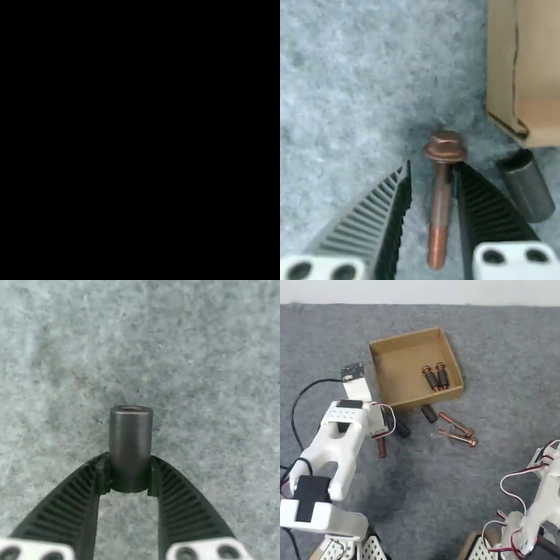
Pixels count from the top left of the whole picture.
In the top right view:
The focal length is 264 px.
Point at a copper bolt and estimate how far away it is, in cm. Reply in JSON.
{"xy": [441, 204], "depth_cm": 12.6}
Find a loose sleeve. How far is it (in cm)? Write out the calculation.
Position in the image: (525, 185)
Edge pixels: (512, 154), (542, 220)
Size in the image = √((542 − 512)² + (220 − 154)²) = 72 px
True size ≈ 3.5 cm
Depth = focal length × true size / size in the image = 264 × 3.5 / 72 = 12.8 cm
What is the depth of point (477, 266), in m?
0.07
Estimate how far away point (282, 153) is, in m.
0.12
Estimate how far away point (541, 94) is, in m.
0.13
